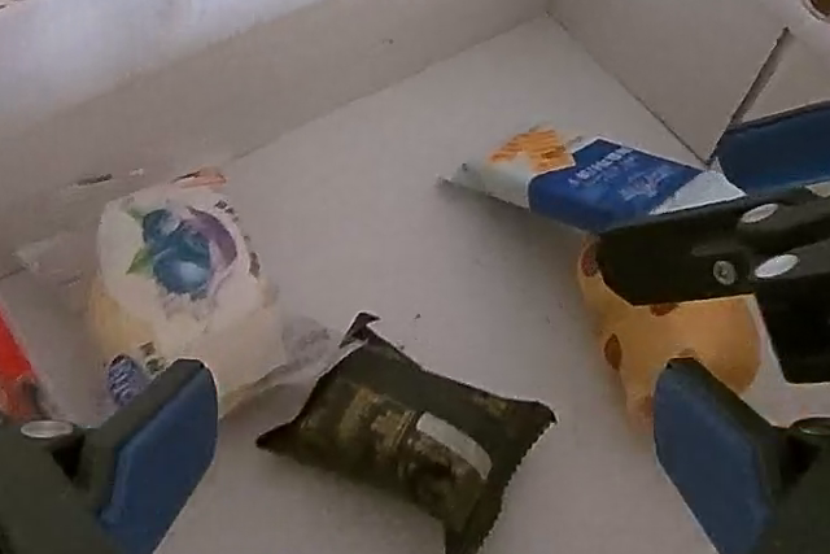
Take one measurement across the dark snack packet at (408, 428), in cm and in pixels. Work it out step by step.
True size: about 6.2 cm
Edge pixels: (322, 377), (505, 487)
Size in pixels = sqrt((505 - 322)^2 + (487 - 377)^2) = 214 px
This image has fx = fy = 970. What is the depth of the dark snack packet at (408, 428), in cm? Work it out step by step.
Distance = focal length * true size / size in pixels = 970 * 6.2 / 214 = 28.1 cm
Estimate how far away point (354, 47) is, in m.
0.346
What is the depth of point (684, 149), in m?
0.389
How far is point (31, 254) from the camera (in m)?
0.277
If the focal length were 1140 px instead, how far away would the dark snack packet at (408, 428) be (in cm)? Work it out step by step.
Distance = focal length * true size / size in pixels = 1140 * 6.2 / 214 = 33.0 cm
